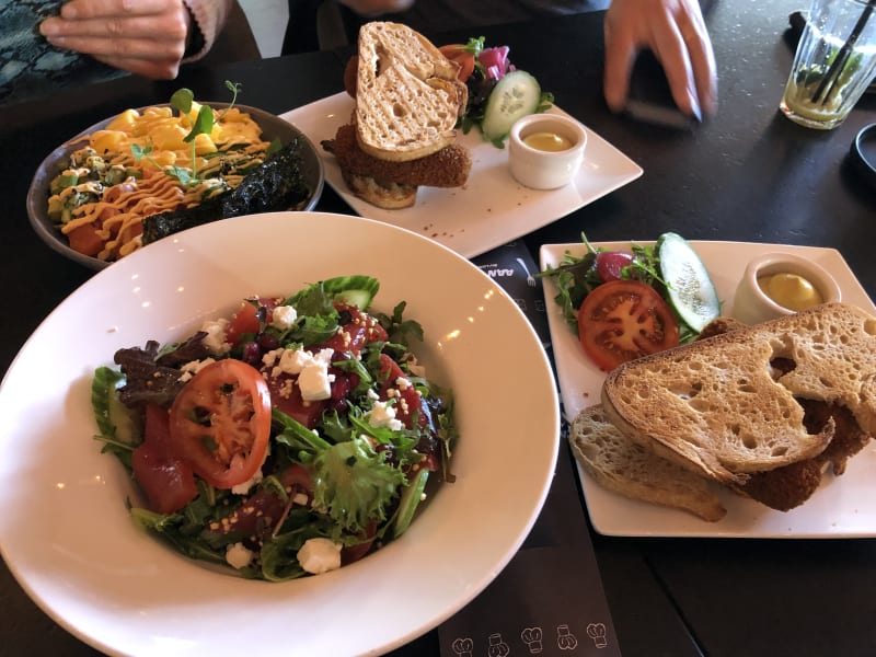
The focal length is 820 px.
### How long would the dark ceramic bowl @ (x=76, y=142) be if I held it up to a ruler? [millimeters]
It's 199 millimeters long.

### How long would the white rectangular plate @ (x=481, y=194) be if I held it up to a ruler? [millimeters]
It's 277 millimeters long.

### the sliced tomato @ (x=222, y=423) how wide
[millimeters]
Probably around 63 millimeters.

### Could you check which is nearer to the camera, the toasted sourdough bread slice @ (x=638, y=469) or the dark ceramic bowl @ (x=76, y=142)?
I'd say the toasted sourdough bread slice.

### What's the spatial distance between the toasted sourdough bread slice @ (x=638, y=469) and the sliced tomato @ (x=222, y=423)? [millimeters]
I'd say 221 millimeters.

